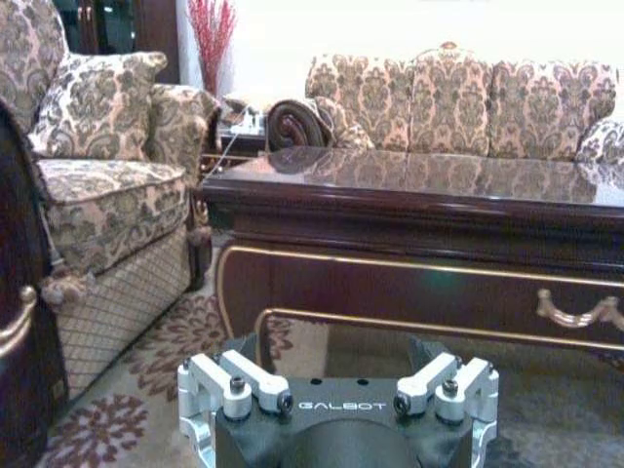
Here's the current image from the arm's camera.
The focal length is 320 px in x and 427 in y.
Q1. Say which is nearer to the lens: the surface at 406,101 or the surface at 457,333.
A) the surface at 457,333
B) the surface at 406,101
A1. A) the surface at 457,333

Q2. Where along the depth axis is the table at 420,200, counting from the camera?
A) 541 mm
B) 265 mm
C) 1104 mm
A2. A) 541 mm

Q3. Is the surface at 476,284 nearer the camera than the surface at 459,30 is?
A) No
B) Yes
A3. B) Yes

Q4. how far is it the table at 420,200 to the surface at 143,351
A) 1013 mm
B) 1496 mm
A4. A) 1013 mm

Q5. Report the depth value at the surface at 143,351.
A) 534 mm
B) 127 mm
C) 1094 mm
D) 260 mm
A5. C) 1094 mm

